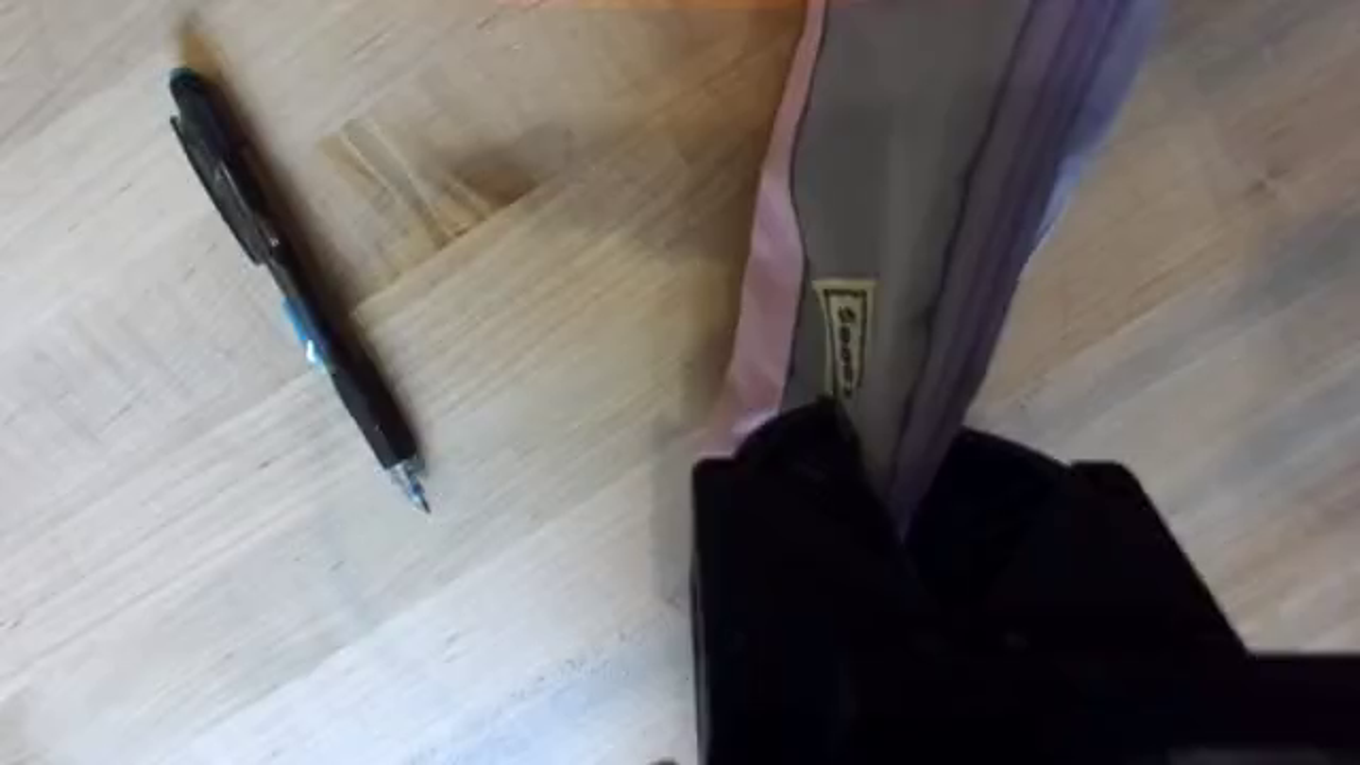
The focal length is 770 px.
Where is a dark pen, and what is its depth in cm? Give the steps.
Pixel: (209, 134)
Edges: (175, 73), (420, 508)
Span in the image = sqrt((420 - 175)^2 + (508 - 73)^2) = 499 px
Physical span: about 14.6 cm
Depth = focal length * physical span / span in the image = 770 * 14.6 / 499 = 22.5 cm
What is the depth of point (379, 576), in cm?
25.9
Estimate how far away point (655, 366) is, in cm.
25.1
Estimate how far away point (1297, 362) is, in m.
0.259
